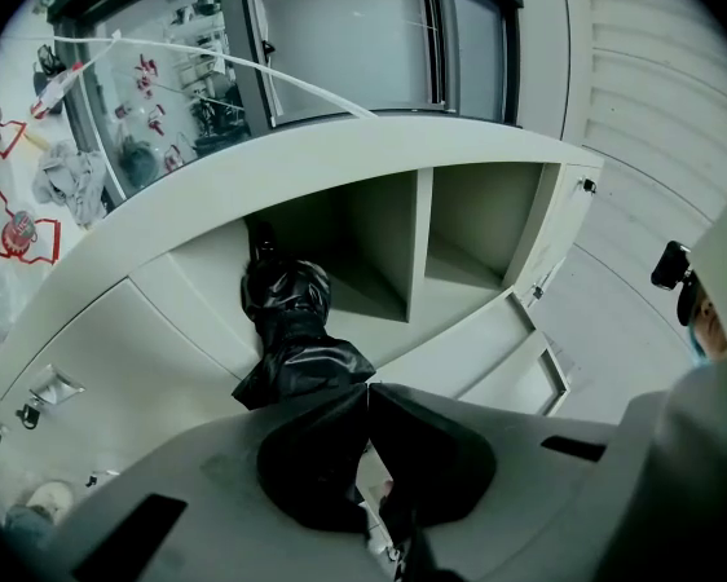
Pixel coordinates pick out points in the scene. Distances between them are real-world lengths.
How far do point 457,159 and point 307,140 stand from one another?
0.094 meters

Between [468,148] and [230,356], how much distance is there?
221 millimetres

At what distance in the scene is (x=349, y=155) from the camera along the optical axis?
8.2cm

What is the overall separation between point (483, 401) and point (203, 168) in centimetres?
39.0

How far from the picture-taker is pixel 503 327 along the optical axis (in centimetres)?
31.3

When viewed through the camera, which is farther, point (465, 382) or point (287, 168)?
point (465, 382)

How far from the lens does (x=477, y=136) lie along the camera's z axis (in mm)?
99

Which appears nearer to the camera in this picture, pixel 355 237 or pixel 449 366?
pixel 449 366

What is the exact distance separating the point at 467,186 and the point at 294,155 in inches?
15.63

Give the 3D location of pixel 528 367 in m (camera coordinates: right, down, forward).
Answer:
(0.299, 0.140, 0.280)

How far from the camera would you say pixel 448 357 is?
0.942 ft

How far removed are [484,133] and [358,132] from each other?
9.4cm

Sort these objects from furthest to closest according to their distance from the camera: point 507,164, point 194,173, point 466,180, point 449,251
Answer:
point 449,251, point 466,180, point 507,164, point 194,173

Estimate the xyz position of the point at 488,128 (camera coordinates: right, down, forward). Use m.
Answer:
(0.087, -0.112, 0.098)

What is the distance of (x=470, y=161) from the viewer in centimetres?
10.9

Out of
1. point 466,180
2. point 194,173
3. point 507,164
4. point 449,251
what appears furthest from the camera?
point 449,251

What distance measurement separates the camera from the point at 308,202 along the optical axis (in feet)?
1.433

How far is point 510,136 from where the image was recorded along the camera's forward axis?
0.107 m

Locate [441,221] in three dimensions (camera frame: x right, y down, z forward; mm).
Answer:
(199, -176, 461)

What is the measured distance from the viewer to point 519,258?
0.982 feet

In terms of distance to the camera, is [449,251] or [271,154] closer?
[271,154]

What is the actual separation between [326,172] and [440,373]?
0.975 ft

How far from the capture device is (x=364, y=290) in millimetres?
394
